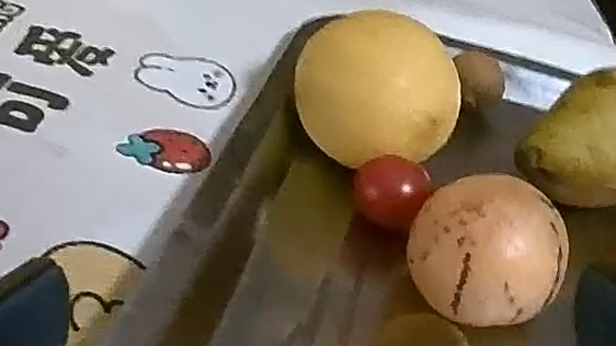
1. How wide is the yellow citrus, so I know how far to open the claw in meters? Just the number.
0.058
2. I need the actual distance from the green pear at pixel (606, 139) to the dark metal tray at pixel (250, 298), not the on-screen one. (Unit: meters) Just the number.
0.142
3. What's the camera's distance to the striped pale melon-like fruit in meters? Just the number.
0.213
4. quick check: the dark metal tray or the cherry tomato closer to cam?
dark metal tray
